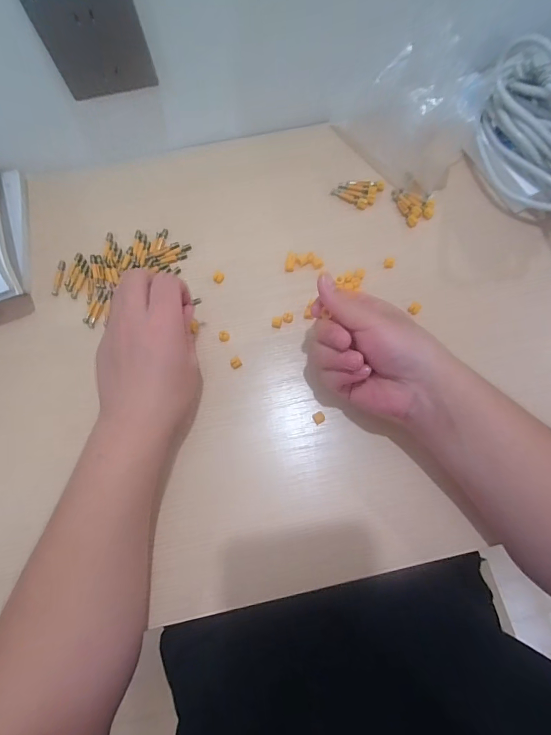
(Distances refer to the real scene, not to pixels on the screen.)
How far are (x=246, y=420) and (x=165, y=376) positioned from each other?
9.8 cm

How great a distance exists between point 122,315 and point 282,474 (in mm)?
204

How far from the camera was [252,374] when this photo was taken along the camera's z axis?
378 mm

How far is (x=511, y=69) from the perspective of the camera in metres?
0.395

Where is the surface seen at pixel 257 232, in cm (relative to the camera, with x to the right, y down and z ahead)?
(-2.0, -15.1, 42.0)

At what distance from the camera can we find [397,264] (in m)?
0.404

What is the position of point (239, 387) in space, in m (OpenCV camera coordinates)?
(-0.036, 0.021, 0.375)

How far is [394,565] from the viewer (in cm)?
32.7

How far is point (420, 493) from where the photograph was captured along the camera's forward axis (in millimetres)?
343

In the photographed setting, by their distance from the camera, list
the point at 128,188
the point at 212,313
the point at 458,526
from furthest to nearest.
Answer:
the point at 128,188, the point at 212,313, the point at 458,526

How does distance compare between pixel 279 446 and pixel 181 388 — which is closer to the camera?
pixel 181 388

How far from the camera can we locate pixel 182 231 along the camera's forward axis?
1.380ft

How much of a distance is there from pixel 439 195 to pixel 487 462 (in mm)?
308

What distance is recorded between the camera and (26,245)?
416mm

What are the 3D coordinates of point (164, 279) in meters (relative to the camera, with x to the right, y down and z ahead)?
(-0.093, -0.074, 0.313)

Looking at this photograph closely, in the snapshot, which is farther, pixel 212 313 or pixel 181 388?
pixel 212 313

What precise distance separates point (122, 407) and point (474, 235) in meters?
0.402

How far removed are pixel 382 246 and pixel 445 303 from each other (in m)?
0.092

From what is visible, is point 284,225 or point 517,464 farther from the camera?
point 284,225

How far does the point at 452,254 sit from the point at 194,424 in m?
0.331

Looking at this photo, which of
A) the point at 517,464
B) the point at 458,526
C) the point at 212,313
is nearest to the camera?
the point at 517,464

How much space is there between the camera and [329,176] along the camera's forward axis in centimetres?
43.4

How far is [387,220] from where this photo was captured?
0.417 metres
